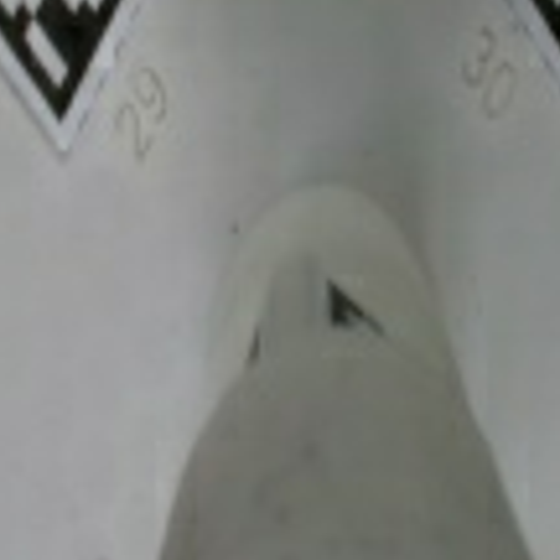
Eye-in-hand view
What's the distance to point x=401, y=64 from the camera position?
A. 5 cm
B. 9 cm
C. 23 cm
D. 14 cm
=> D
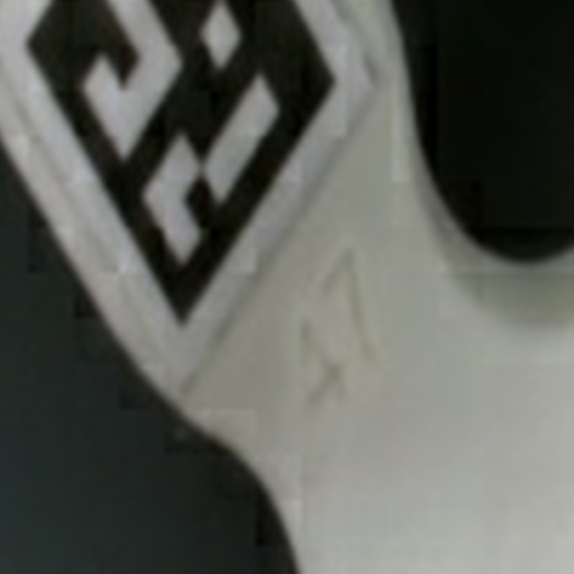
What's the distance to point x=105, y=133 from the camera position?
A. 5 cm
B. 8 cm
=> B
